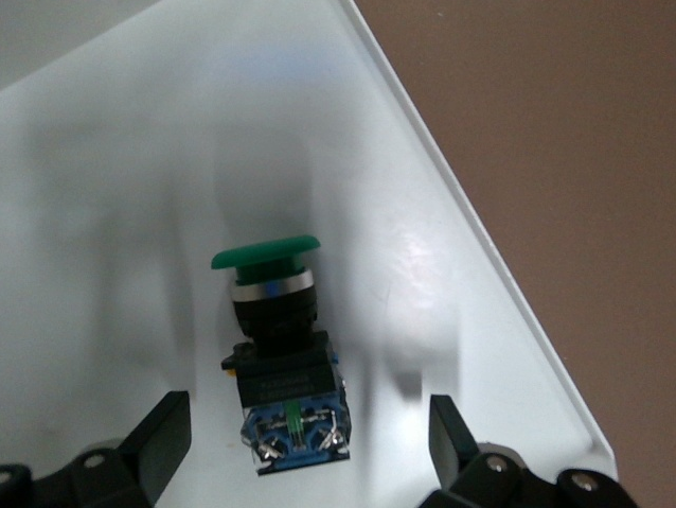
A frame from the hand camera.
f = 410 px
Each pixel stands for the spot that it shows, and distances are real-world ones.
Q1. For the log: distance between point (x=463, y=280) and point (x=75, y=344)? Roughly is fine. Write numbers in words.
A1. seventeen centimetres

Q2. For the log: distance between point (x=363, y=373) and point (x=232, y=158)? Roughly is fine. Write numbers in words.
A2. eleven centimetres

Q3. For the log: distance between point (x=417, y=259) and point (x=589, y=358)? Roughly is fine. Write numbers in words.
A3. ten centimetres

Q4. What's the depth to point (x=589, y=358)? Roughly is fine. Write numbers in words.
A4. twenty centimetres

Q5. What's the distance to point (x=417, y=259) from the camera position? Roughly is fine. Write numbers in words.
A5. eighteen centimetres

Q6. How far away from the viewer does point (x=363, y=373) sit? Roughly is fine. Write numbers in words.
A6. eighteen centimetres

